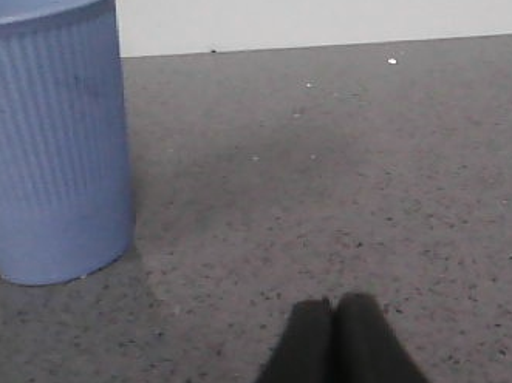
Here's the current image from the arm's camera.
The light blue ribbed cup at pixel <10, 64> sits 184 millimeters from the gripper's fingertips.
